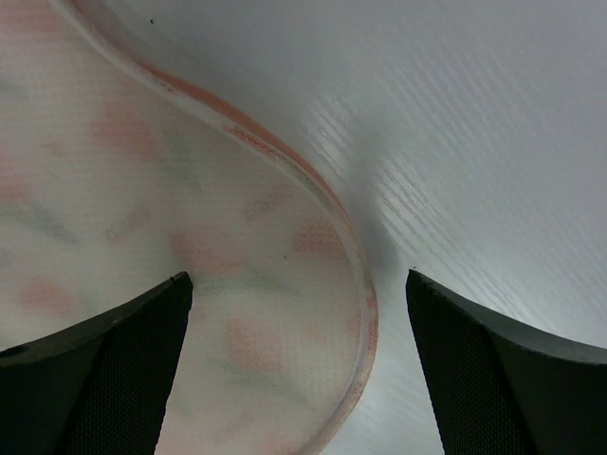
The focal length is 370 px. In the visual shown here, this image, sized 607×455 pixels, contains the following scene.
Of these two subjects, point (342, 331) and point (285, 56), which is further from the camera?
point (342, 331)

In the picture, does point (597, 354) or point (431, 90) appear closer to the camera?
point (597, 354)

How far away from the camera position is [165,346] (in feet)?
0.394

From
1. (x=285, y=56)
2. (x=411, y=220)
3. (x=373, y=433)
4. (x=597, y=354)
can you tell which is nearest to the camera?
(x=597, y=354)

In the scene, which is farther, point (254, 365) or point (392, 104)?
point (254, 365)

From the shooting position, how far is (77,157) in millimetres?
133

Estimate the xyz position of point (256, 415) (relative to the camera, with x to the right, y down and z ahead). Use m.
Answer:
(-0.022, 0.090, 0.178)

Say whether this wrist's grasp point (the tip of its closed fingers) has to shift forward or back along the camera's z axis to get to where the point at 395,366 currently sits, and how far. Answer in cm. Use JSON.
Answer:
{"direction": "forward", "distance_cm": 2.5}

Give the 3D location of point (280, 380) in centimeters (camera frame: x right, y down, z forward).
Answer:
(-1.0, 7.1, 17.2)

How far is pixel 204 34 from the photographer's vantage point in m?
0.123

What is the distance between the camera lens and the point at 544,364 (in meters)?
0.065

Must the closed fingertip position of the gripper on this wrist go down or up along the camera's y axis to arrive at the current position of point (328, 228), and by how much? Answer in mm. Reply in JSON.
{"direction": "up", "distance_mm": 21}

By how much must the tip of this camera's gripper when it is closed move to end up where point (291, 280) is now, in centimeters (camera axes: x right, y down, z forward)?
(-0.2, 0.1, 0.6)

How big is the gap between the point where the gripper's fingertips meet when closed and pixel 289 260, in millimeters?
9

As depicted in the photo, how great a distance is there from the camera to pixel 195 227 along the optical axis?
5.70 inches

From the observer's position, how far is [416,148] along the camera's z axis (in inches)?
5.55

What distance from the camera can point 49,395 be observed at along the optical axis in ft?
0.216

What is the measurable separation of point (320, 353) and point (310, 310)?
0.91 inches

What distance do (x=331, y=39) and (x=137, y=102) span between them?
0.232ft

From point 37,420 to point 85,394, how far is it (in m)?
0.014

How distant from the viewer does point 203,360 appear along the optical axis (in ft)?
0.542

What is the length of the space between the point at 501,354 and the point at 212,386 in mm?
132

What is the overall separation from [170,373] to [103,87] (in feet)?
0.329

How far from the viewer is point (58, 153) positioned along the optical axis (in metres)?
0.132

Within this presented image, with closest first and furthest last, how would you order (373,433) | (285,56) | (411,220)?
(285,56) < (411,220) < (373,433)

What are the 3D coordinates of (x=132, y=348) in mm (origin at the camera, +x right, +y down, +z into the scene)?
(-45, 32, 97)

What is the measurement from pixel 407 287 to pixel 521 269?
5.6 cm
